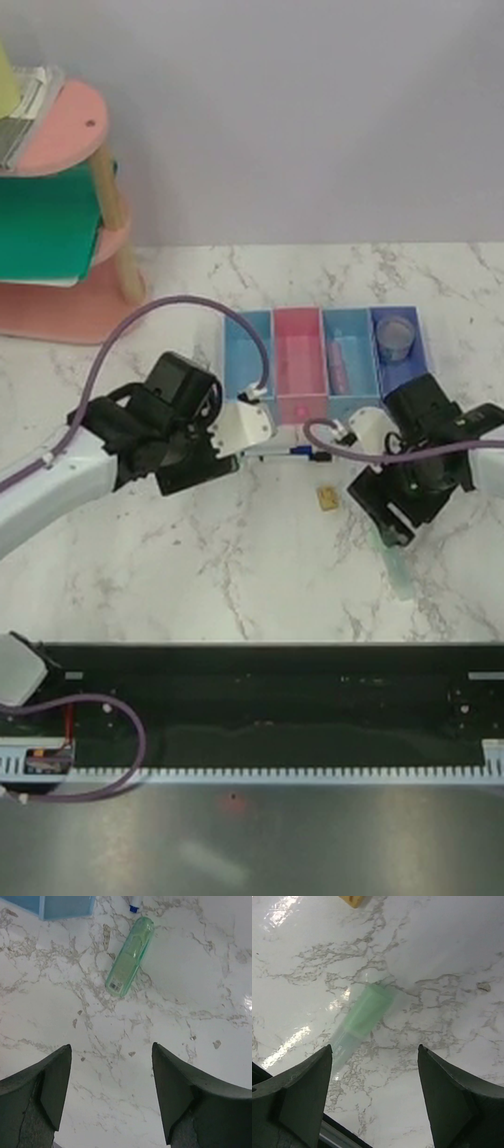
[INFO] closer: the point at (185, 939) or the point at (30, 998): the point at (185, 939)
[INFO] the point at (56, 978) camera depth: 27.0 cm
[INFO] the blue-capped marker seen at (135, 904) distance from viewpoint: 19.2 cm
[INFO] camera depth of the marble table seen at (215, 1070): 24.4 cm
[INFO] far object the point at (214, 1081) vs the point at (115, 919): the point at (115, 919)
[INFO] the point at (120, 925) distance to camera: 21.3 cm
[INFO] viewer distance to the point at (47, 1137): 9.4 cm
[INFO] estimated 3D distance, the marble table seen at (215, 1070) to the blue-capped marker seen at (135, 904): 19.8 cm
